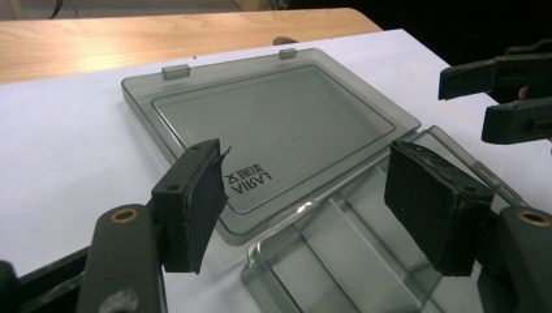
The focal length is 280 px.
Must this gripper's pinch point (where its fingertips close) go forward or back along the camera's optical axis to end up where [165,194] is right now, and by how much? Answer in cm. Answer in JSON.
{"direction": "back", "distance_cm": 3.7}

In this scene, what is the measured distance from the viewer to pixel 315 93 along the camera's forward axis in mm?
279

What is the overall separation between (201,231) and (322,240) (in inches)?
3.68

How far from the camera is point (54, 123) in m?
0.170

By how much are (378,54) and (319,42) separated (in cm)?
9.1

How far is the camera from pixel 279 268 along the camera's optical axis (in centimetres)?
16.0

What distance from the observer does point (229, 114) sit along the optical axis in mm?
223

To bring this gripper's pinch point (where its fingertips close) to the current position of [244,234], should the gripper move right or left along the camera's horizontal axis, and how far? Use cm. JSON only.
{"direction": "left", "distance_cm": 2.8}

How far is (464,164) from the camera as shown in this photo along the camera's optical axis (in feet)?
0.742

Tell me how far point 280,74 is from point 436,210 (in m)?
0.236

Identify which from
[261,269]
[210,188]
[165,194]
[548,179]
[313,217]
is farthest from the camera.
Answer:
[548,179]

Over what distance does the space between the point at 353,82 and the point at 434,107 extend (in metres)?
0.111

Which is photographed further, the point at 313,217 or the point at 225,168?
the point at 225,168

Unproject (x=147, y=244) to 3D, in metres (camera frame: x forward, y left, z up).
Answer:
(0.063, 0.029, -0.020)

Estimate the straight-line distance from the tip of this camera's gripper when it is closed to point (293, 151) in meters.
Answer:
0.109

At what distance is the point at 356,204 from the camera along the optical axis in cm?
19.9

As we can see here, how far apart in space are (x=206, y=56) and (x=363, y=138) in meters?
0.163

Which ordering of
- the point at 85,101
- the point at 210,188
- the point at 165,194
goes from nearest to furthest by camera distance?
the point at 165,194
the point at 210,188
the point at 85,101

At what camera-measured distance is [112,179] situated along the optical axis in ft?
0.528

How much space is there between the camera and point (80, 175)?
0.156m

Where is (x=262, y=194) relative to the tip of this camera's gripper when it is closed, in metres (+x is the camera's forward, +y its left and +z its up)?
(0.075, 0.019, -0.023)

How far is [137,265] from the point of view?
0.188ft

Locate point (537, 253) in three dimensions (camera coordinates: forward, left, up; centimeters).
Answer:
(4.7, -4.4, -1.6)

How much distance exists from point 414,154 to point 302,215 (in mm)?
78

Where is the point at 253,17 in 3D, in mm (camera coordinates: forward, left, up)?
(380, 31, 187)

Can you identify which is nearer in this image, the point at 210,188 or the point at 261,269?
the point at 210,188

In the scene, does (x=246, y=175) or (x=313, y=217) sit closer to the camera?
(x=313, y=217)
